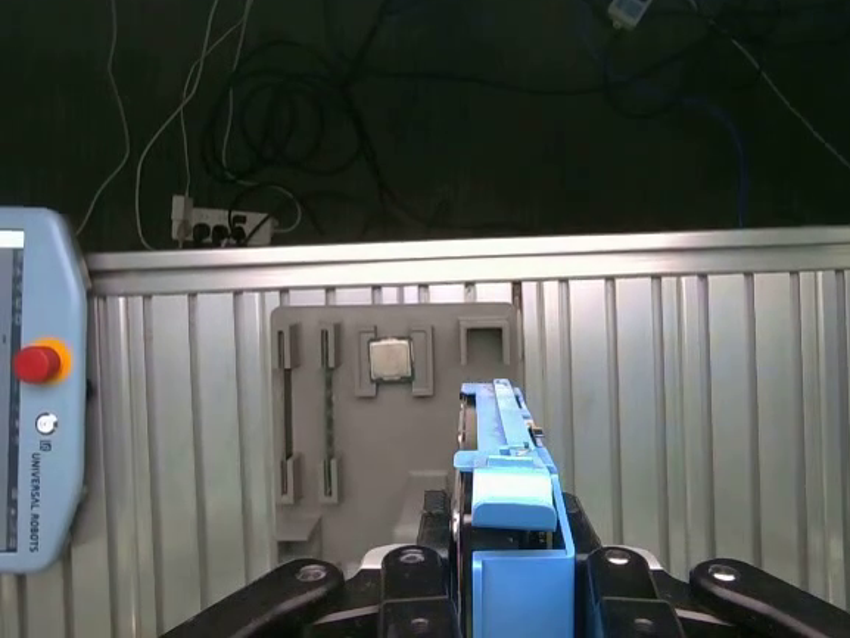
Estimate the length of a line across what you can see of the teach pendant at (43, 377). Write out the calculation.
Actual size ≈ 28.8 cm
Edge pixels: (43, 208), (43, 569)
Size in pixels = 569 − 208 = 361 px
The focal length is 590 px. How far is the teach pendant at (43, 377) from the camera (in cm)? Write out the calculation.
Depth = focal length × actual size / size in pixels = 590 × 28.8 / 361 = 47.1 cm
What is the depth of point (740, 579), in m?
0.103
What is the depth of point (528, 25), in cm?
131.5
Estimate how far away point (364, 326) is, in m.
0.480
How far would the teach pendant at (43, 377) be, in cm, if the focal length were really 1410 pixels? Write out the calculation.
Depth = focal length × actual size / size in pixels = 1410 × 28.8 / 361 = 112.5 cm
